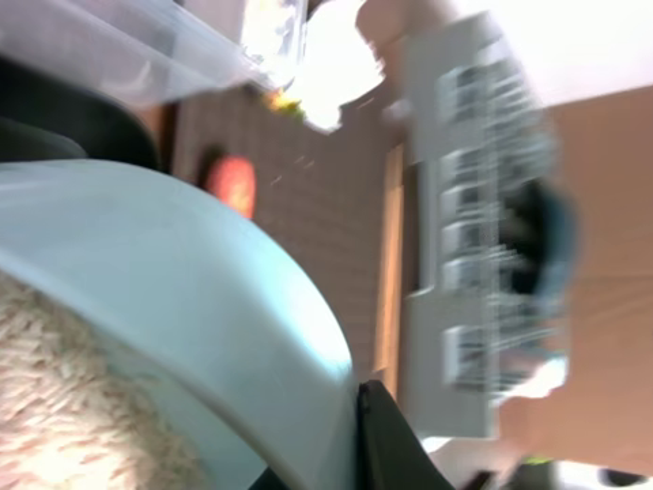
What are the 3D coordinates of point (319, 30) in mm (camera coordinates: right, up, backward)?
(-5, 167, -344)

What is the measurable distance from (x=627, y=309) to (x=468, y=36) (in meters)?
0.739

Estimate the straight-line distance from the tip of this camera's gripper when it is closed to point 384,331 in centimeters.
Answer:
35.8

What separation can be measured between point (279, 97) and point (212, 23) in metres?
0.109

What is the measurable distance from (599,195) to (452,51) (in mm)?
669

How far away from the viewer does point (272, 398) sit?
0.212 feet

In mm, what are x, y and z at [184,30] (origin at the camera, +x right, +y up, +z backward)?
(-50, 76, -158)

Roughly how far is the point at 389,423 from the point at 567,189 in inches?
42.92

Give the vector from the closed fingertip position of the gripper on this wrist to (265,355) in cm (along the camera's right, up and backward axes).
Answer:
(-1.4, 1.7, 2.6)

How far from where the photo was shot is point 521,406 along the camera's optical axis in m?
0.931

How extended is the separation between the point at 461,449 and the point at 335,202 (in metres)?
0.443

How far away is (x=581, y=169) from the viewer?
3.221 feet

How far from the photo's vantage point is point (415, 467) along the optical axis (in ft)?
0.191

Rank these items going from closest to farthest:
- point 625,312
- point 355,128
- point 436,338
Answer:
point 355,128
point 436,338
point 625,312

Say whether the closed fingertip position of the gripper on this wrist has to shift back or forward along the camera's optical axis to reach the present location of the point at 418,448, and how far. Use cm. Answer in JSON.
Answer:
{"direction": "back", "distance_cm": 3.2}

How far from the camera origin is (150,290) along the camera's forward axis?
0.210ft

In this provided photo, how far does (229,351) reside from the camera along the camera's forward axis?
0.065 meters

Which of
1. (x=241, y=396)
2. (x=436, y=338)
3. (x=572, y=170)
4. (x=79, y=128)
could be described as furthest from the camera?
(x=572, y=170)

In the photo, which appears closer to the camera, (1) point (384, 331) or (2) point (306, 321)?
(2) point (306, 321)

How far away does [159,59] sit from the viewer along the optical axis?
0.595 ft

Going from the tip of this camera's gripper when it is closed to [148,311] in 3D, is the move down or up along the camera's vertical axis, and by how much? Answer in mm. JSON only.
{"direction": "up", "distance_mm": 25}

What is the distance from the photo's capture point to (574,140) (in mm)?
995

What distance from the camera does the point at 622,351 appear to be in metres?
0.901

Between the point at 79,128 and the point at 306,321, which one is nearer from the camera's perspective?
the point at 306,321

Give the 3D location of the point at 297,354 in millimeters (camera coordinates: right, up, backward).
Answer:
(-5, -18, -74)

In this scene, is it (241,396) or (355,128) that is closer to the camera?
(241,396)

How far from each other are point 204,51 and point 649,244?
1.025 m
